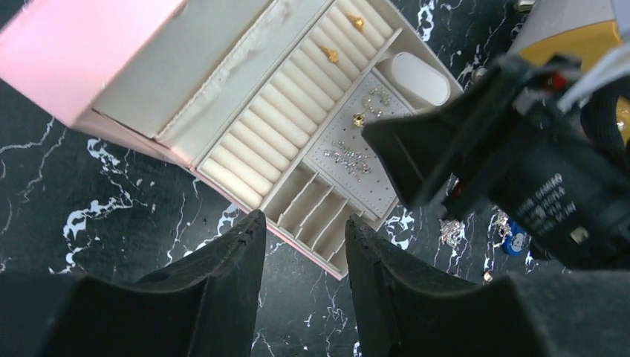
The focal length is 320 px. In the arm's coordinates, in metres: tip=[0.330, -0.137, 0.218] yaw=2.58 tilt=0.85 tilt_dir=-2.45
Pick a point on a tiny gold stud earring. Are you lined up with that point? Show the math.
Tiny gold stud earring: at (331, 53)
Where the gripper would land if it went straight down: (253, 190)
Error right in the image ≈ 0.071 m
Error up in the image ≈ 0.122 m
Image right, in the arm's axes = (cos(yaw), sin(yaw)) = (cos(2.58), sin(2.58)) = (-0.846, 0.533)
Image up, in the arm's axes = (-sin(yaw), cos(yaw)) = (-0.533, -0.846)
Move = error right * image right + error up * image up = 0.071 * (-0.846, 0.533) + 0.122 * (-0.533, -0.846) = (-0.125, -0.065) m
Goal = tip + move = (0.330, -0.137) + (-0.125, -0.065) = (0.205, -0.202) m
Length of the move = sqrt((-0.125)^2 + (-0.065)^2) = 0.141 m
Lined up (within 0.02 m)? 0.141 >= 0.02, so no
